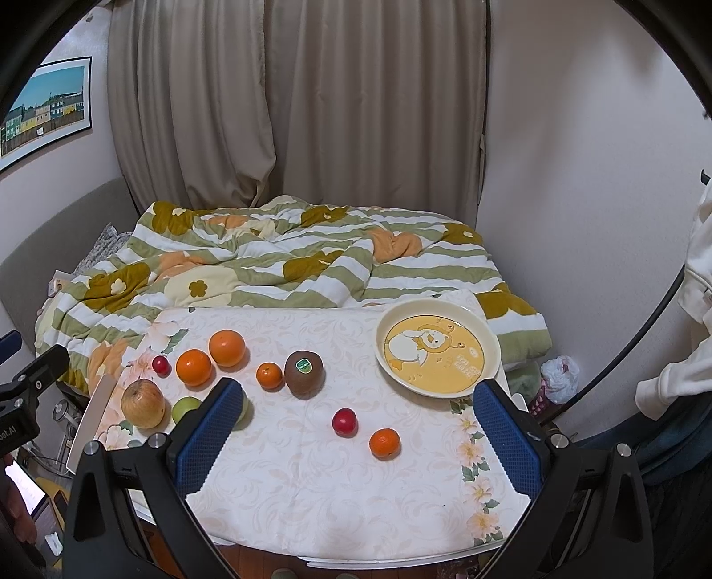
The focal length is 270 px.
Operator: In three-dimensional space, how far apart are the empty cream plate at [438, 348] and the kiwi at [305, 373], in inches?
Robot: Approximately 8.3 inches.
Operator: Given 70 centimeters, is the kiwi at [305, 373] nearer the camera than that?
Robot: yep
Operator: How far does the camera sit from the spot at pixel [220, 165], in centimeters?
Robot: I'd estimate 119.5 centimeters.
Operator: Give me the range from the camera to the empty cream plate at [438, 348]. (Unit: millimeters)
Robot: 418 millimeters, roughly.
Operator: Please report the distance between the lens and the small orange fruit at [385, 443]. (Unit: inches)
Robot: 11.0 inches, roughly.
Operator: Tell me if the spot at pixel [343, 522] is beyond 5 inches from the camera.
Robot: yep
